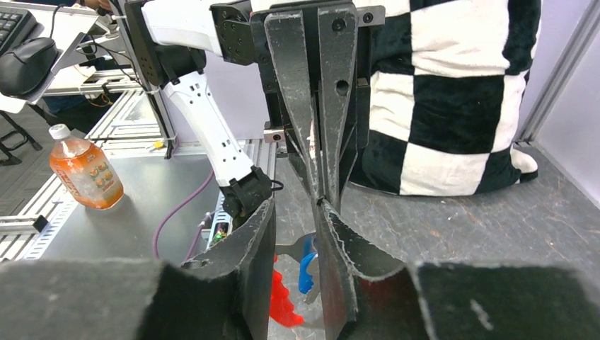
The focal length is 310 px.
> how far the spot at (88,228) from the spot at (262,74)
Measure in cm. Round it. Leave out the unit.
67
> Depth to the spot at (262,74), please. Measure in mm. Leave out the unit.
194
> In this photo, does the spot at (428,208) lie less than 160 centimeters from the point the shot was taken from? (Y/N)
Y
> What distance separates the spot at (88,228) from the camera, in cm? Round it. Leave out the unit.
66
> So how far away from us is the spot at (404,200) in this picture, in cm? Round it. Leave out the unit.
69
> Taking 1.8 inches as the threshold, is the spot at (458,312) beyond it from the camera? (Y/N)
N
